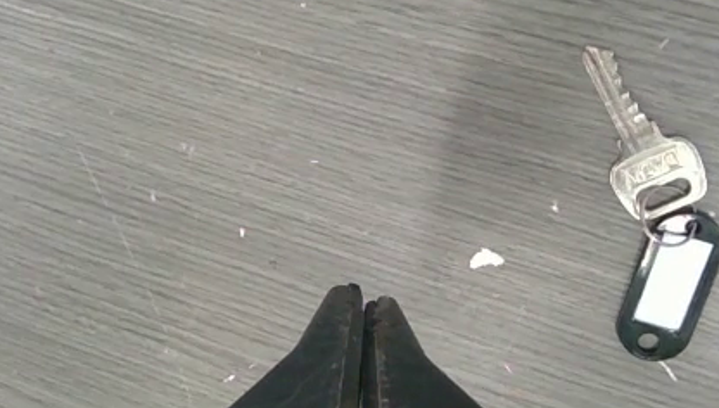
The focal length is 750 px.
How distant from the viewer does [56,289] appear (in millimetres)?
284

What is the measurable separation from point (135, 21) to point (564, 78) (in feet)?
0.457

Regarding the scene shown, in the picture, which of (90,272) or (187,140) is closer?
(187,140)

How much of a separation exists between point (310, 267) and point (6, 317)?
13.0 centimetres

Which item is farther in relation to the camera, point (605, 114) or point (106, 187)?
point (106, 187)

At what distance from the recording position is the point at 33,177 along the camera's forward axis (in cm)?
27.5

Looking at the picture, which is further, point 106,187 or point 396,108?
point 106,187

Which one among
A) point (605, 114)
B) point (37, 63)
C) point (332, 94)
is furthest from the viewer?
point (37, 63)

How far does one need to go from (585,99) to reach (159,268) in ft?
0.513

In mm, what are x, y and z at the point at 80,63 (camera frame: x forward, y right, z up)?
(258, -95, 48)

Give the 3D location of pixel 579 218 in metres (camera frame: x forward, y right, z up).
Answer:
(0.225, 0.067, -0.005)

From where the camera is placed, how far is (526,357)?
24.0cm

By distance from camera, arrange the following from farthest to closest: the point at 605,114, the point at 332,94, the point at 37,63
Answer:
1. the point at 37,63
2. the point at 332,94
3. the point at 605,114

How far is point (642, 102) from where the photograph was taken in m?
0.213

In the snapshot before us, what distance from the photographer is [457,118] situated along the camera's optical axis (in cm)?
22.8

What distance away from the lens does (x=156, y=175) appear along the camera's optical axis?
261 millimetres

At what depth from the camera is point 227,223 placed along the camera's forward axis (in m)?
0.258

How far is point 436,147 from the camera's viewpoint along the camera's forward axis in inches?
9.13

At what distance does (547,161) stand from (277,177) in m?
0.087

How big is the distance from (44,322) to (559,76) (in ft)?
0.691

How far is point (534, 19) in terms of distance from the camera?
0.215m

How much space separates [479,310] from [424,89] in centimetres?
7.3

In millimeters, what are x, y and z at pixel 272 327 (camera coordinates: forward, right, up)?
(262, -30, -43)
